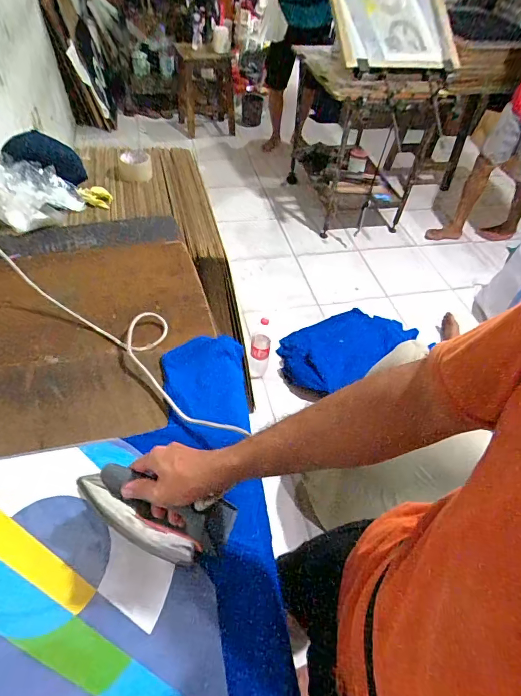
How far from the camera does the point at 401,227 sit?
256.4 cm

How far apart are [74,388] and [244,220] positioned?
2.105m

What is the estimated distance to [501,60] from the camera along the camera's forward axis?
2001 mm

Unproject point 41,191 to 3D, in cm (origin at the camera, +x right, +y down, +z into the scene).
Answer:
(-53.3, -38.2, 95.2)

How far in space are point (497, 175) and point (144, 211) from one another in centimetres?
220.5

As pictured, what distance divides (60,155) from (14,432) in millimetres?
771

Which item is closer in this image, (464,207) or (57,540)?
(57,540)

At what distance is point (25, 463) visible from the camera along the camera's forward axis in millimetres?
592

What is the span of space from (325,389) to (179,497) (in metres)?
1.290

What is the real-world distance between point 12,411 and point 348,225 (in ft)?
7.290

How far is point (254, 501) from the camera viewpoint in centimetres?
57.2

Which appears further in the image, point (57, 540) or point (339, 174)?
point (339, 174)

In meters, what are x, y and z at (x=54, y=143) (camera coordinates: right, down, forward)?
(-0.548, -0.542, 1.037)

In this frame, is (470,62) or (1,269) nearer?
(1,269)

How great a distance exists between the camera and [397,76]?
1790 mm

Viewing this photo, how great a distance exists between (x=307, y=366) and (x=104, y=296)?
3.570 ft

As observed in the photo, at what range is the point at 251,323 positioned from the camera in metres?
1.997

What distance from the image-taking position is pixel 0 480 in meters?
0.574

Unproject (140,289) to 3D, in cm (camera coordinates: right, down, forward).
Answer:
(-25.6, -12.4, 83.2)

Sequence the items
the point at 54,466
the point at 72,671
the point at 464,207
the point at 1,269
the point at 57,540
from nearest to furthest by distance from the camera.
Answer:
the point at 72,671 < the point at 57,540 < the point at 54,466 < the point at 1,269 < the point at 464,207

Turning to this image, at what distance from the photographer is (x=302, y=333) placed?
1.924 m

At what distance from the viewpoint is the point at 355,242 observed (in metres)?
2.428

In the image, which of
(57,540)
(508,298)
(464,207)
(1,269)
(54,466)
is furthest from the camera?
(464,207)
